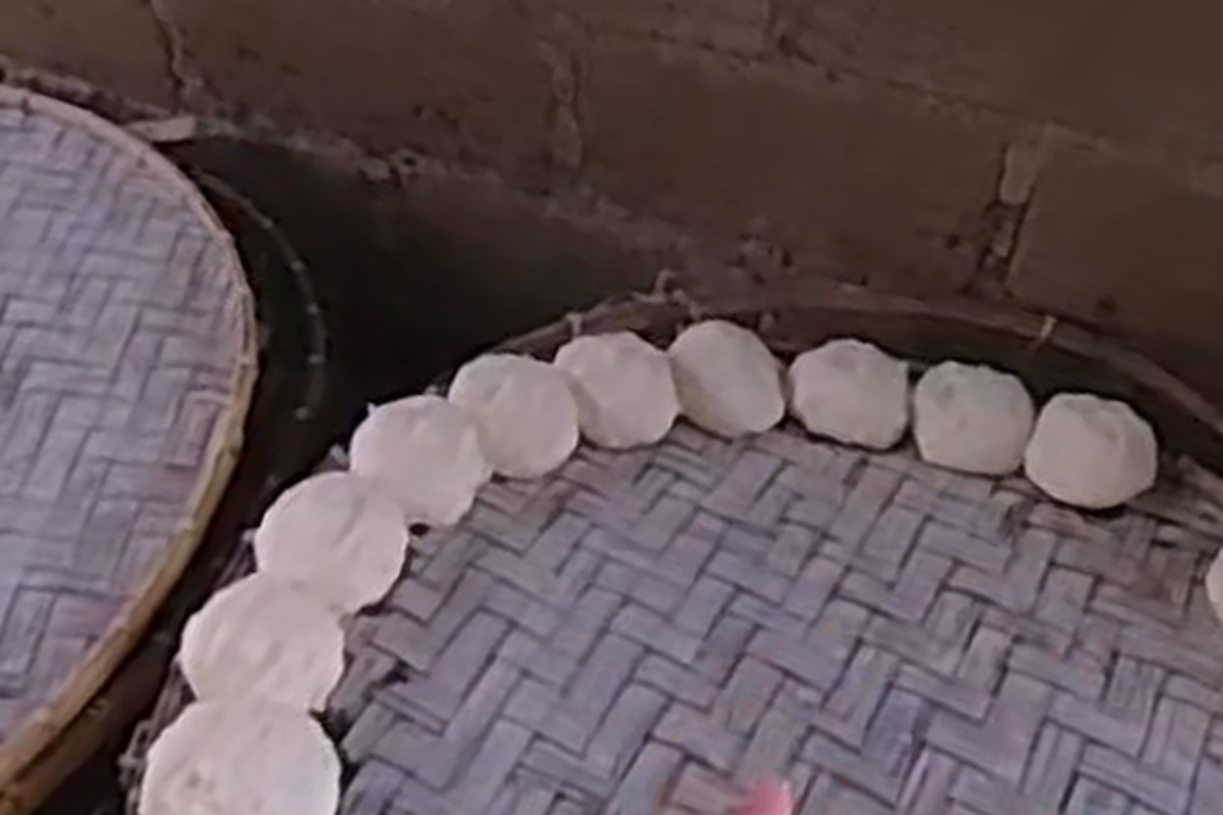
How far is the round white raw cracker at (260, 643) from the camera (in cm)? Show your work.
Edge pixels: (177, 655), (344, 654)
Physical span ≈ 9.1 cm
Span in the image = √((344 − 177)² + (655 − 654)²) = 167 px
Focal length ≈ 1620 px
Distance = focal length × physical span / span in the image = 1620 × 9.1 / 167 = 88.3 cm
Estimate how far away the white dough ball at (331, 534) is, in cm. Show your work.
Edge pixels: (269, 506), (400, 574)
Physical span ≈ 8.5 cm
Span in the image = √((400 − 269)² + (574 − 506)²) = 148 px
Distance = focal length × physical span / span in the image = 1620 × 8.5 / 148 = 93.0 cm
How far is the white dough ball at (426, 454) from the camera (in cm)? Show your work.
Edge pixels: (368, 412), (472, 505)
Physical span ≈ 8.6 cm
Span in the image = √((472 − 368)² + (505 − 412)²) = 140 px
Distance = focal length × physical span / span in the image = 1620 × 8.6 / 140 = 99.5 cm
